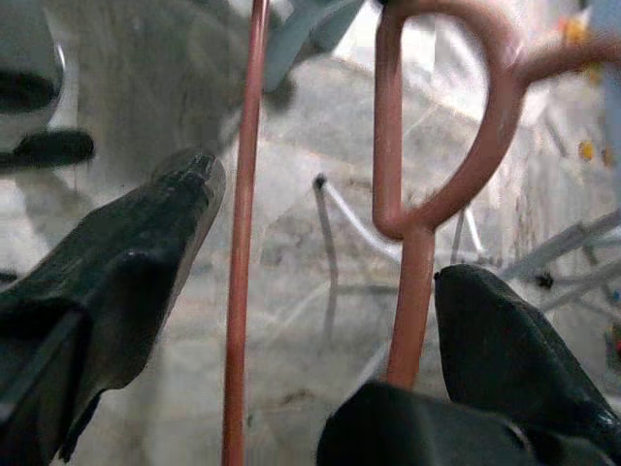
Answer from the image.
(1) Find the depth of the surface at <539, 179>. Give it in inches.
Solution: around 43.1 inches
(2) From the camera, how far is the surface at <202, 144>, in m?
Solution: around 0.800 meters
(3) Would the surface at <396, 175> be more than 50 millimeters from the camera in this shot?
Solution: yes
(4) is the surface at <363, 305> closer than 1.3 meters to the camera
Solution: yes
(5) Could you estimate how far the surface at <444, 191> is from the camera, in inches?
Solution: around 3.9 inches
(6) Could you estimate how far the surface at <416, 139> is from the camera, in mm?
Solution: around 1003 millimeters
